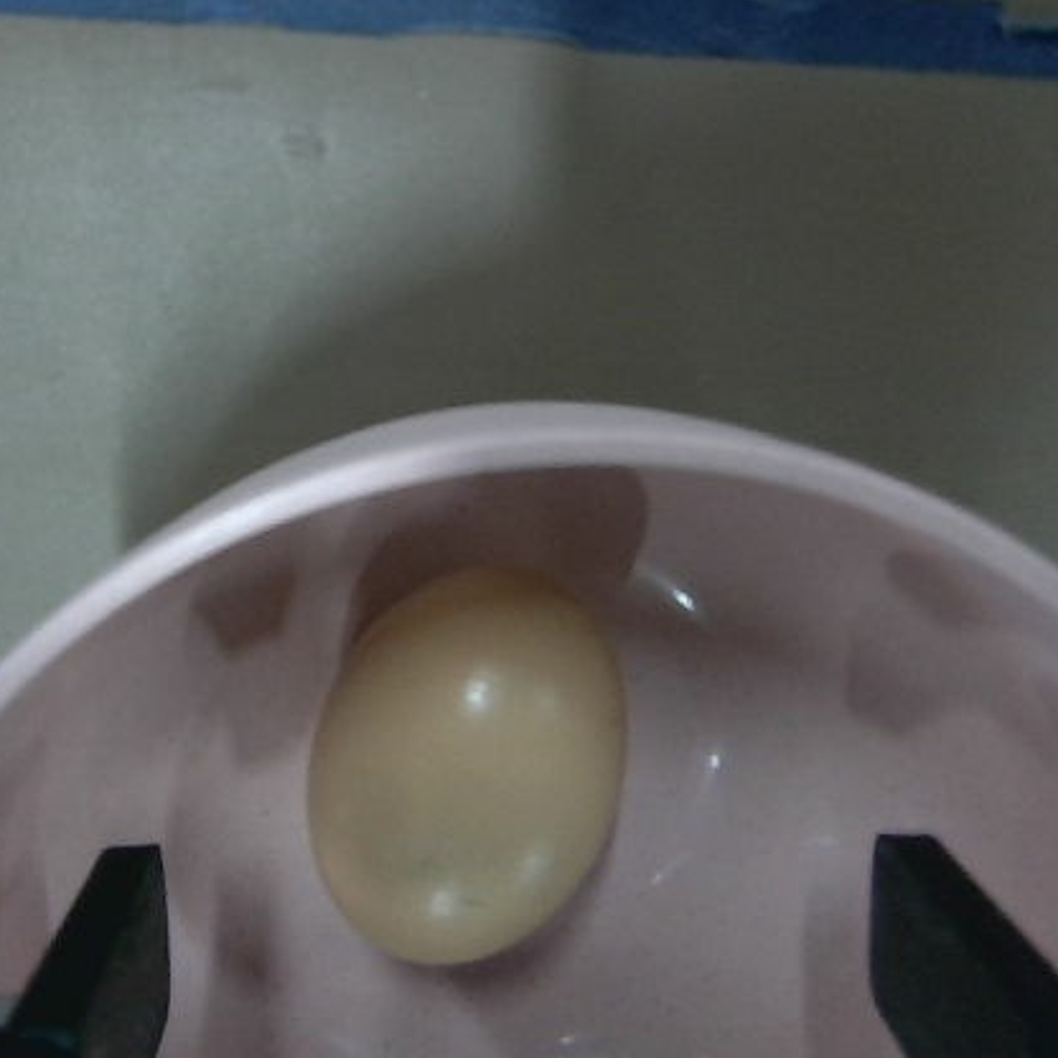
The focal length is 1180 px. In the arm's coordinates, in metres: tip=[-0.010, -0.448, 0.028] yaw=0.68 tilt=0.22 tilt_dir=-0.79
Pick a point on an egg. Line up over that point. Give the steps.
Egg: at (469, 766)
Where the gripper would land: (509, 872)
Offset right in the image ≈ -0.005 m
Offset up in the image ≈ 0.016 m
Image right, in the arm's axes = (cos(yaw), sin(yaw)) = (cos(0.68), sin(0.68)) = (0.778, 0.629)
Image up, in the arm's axes = (-sin(yaw), cos(yaw)) = (-0.629, 0.778)
Move = offset right · image right + offset up · image up = -0.005 · (0.778, 0.629) + 0.016 · (-0.629, 0.778) = (-0.014, 0.009) m
New position = tip + move = (-0.010, -0.448) + (-0.014, 0.009) = (-0.024, -0.439) m
Distance to move = √((-0.014)² + 0.009²) = 0.017 m
Lined up to begin with (within 0.02 m)? 0.017 < 0.02, so yes
